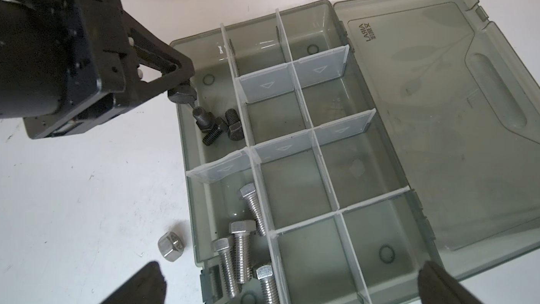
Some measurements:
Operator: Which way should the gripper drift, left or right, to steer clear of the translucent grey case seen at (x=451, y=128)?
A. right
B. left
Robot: B
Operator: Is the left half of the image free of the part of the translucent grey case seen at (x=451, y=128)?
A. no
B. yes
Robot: B
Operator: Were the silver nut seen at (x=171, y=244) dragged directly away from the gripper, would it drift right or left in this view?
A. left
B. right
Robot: A
